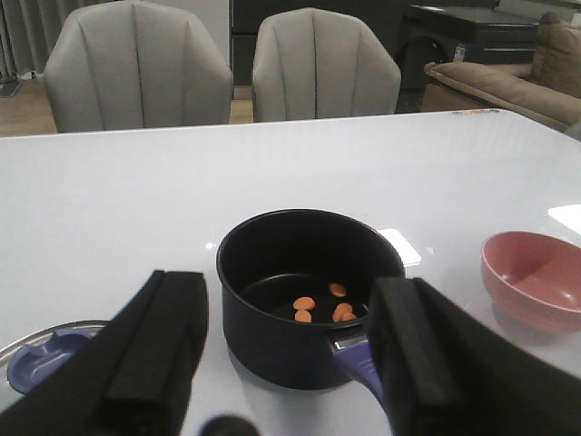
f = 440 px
**Question:** Is the spot at (211, 394) further away from the camera than the spot at (460, 121)?
**Answer:** nope

**Question:** What's the camera depth reading for the spot at (11, 313)?
**Answer:** ~0.441m

**Question:** closer one? the spot at (134, 246) / the spot at (221, 56)
**Answer:** the spot at (134, 246)

**Question:** Estimate the real-world distance between the spot at (95, 326) and the spot at (460, 121).
**Answer:** ~0.877m

**Question:** The spot at (221, 72) or the spot at (95, 326), which one's closer?
**Answer:** the spot at (95, 326)

